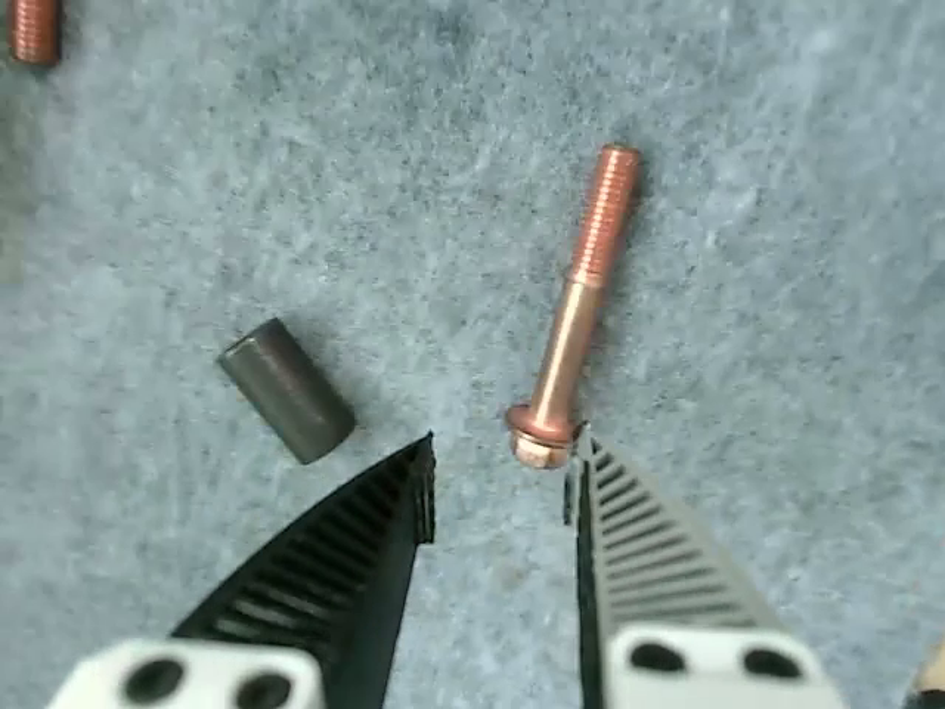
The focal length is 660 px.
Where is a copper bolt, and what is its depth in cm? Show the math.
Position in the image: (542, 427)
Endpoints: (530, 464), (609, 145)
Span in pixels = sqrt((609 - 530)^2 + (464 - 145)^2) = 329 px
Physical span: about 7.7 cm
Distance from the camera = focal length * physical span / span in pixels = 660 * 7.7 / 329 = 15.4 cm
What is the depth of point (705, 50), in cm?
13.7
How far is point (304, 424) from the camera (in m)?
0.164
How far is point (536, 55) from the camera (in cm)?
14.1
